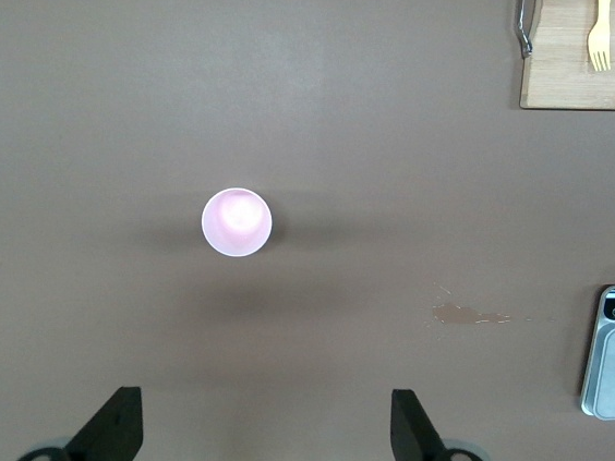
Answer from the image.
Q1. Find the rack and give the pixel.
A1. No rack visible.

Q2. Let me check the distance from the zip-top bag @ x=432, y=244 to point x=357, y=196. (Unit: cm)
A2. Can't see any zip-top bag.

